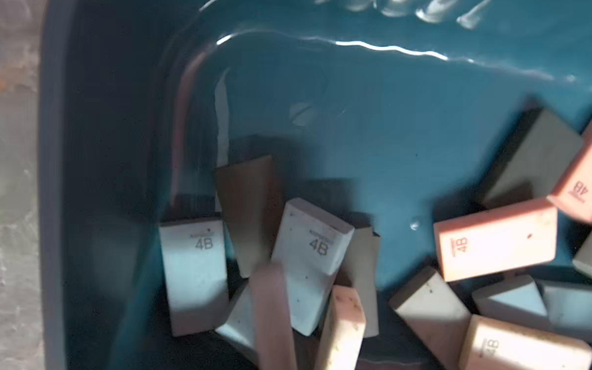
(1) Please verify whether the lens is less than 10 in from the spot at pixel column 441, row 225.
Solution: Yes.
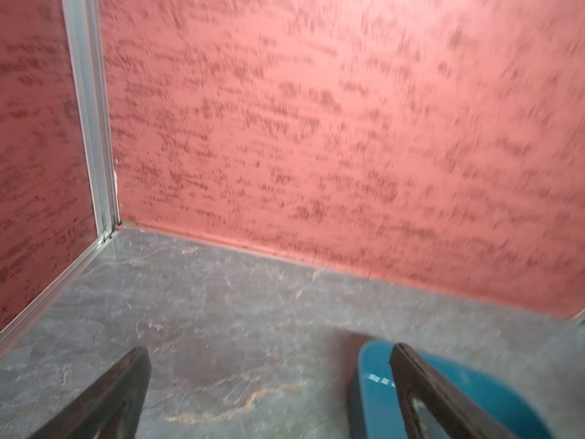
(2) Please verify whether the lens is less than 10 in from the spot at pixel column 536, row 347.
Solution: No.
